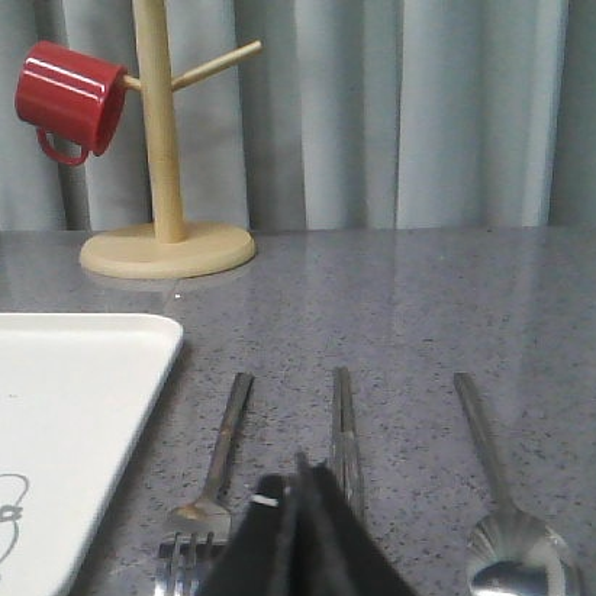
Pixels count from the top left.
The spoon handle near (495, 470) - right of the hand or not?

yes

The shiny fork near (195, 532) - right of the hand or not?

no

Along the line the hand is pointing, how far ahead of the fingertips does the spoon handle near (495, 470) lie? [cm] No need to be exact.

approximately 16 centimeters

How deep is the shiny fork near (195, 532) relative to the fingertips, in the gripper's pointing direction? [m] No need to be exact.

approximately 0.12 meters

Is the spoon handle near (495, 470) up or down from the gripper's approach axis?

down

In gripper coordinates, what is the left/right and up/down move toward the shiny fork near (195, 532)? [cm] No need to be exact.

left 4 centimeters, down 9 centimeters

